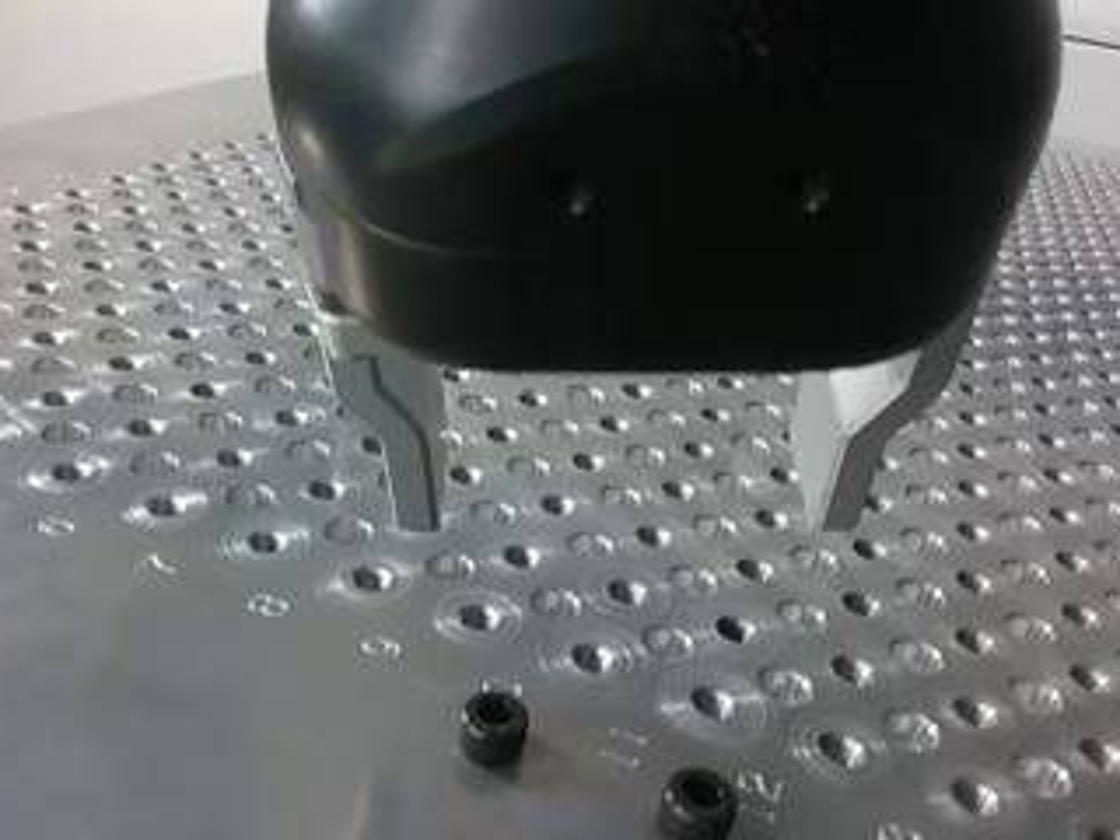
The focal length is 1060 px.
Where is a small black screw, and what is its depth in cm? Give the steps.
Position in the image: (698, 803)
Endpoints: (659, 803), (736, 803)
Size in pixels = 736 - 659 = 77 px
Actual size ≈ 1.0 cm
Depth = focal length × actual size / size in pixels = 1060 × 1.0 / 77 = 13.8 cm
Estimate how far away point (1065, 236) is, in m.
0.460
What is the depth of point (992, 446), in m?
0.264
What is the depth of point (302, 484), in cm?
20.1
